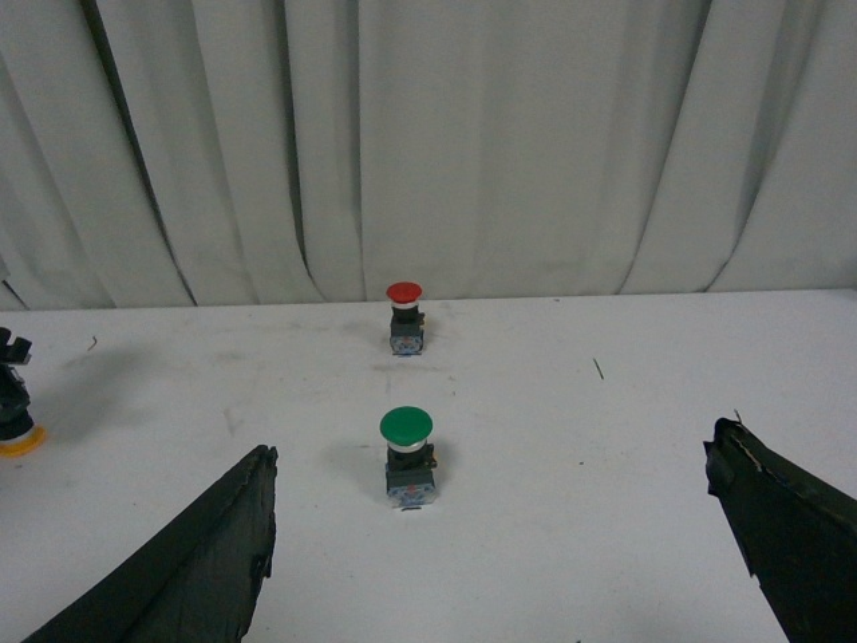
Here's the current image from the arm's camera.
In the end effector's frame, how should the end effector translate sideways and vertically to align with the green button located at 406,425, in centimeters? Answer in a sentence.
The alignment correction needed for the green button located at 406,425 in the gripper frame is 2.6 centimeters to the left and 20.0 centimeters down.
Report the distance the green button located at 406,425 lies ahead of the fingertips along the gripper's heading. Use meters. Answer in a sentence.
Counting only the direction the gripper points, the green button located at 406,425 is ahead of the jaw tips by 0.241 meters.
